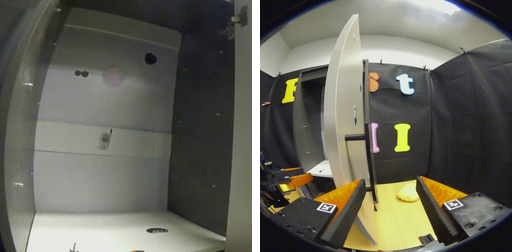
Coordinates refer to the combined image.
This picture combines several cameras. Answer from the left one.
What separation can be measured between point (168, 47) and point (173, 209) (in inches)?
21.24

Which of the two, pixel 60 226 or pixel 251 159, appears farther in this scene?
pixel 60 226

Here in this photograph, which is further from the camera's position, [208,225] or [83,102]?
[83,102]

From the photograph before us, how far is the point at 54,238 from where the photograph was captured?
359mm

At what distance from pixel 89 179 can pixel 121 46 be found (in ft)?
1.364

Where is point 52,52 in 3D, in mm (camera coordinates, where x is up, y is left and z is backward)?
(215, 205, -559)

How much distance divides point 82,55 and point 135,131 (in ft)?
0.912

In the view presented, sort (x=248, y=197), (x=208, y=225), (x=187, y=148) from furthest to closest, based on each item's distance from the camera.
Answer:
(x=187, y=148)
(x=208, y=225)
(x=248, y=197)

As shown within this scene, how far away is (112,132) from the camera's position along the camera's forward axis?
0.592 m

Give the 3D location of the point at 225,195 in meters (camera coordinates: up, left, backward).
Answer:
(-0.148, -0.180, -0.376)

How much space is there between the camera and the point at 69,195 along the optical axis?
21.56 inches

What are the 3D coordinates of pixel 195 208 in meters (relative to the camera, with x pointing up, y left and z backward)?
(-0.211, -0.150, -0.468)

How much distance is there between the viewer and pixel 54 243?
1.105 feet

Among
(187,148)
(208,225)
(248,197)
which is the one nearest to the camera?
(248,197)

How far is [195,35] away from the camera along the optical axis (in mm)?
574

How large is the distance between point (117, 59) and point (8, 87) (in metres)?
0.417

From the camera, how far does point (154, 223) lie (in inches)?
18.92

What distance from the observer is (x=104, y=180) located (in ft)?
1.883

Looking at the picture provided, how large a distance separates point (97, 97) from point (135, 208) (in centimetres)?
34.9

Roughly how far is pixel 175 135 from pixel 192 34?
1.109ft

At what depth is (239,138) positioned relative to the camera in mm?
353

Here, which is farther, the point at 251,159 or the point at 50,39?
the point at 50,39

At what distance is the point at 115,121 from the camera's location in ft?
1.966
